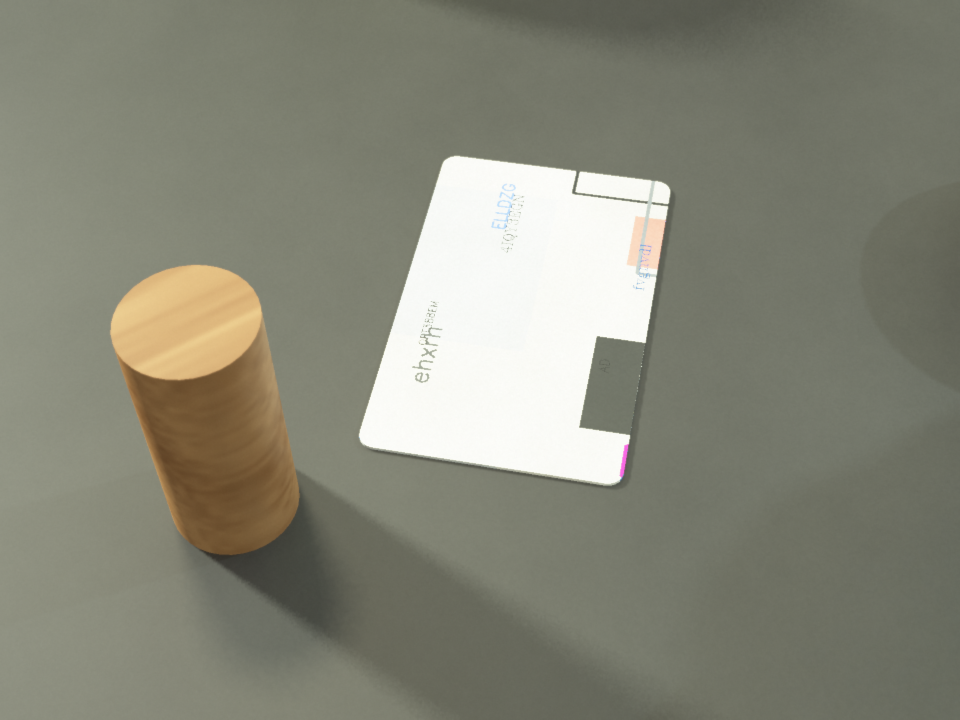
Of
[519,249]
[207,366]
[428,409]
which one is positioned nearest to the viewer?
[207,366]

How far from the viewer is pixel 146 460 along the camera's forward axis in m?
0.288

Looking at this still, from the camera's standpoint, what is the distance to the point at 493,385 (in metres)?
0.298

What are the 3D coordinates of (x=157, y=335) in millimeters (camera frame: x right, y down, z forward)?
(-54, -4, 237)

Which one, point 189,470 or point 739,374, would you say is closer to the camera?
point 189,470

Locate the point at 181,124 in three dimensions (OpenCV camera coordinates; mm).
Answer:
(-73, -58, 351)

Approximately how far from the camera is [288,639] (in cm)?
26.3

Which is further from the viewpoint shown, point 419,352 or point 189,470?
point 419,352

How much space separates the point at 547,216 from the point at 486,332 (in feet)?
0.122

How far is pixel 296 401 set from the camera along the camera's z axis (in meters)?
0.297

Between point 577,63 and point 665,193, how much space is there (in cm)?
5.1

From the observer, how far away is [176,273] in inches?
9.69

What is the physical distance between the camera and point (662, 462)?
0.286 metres

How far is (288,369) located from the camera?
0.302 m

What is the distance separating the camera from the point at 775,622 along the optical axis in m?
0.263

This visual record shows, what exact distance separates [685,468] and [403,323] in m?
0.069

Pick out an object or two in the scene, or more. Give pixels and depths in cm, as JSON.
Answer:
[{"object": "cylinder", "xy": [208, 405], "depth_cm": 23.8}]
